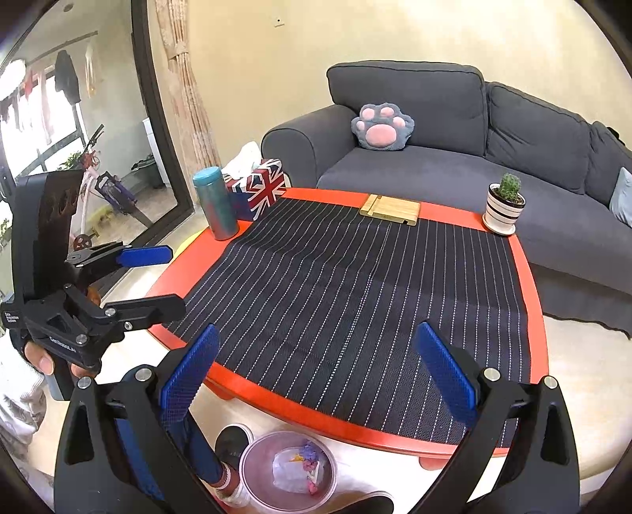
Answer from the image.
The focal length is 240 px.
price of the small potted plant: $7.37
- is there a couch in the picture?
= yes, there is
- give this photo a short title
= living room from a gripper's view
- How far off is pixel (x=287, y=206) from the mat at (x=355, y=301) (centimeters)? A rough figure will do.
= 33
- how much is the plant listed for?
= $7.37
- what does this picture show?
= a living room seen from a gripper camera, with an orange-edged table under a dark striped cloth, a grey sofa behind it, a bin on the floor and a mirror on the left.
